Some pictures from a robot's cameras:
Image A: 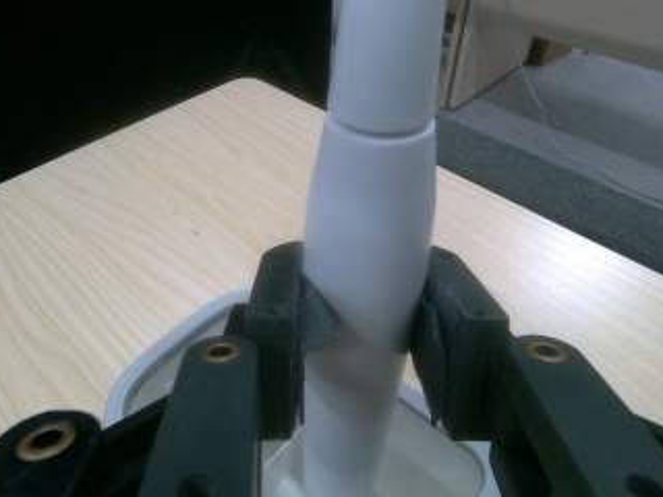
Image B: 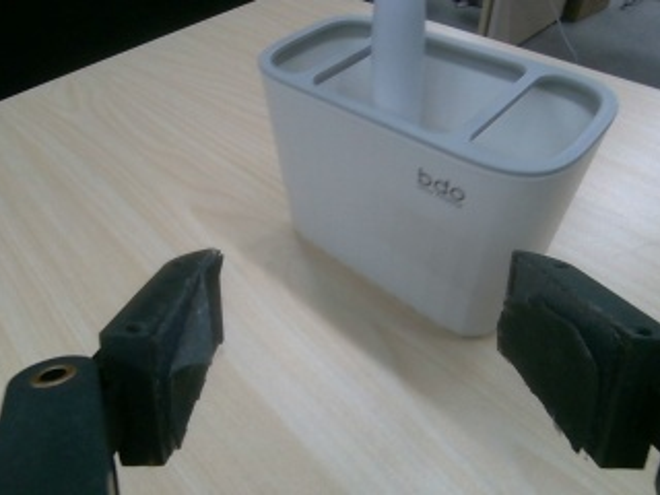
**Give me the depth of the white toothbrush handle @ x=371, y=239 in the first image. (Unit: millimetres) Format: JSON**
{"answer_mm": 82}

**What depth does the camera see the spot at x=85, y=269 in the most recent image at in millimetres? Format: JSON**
{"answer_mm": 280}

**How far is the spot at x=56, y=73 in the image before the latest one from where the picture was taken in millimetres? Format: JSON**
{"answer_mm": 686}

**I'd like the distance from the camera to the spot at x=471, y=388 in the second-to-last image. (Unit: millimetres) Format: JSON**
{"answer_mm": 78}

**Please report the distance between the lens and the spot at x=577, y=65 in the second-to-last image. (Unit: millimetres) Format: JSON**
{"answer_mm": 2174}

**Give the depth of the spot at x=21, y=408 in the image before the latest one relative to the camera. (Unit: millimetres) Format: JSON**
{"answer_mm": 255}

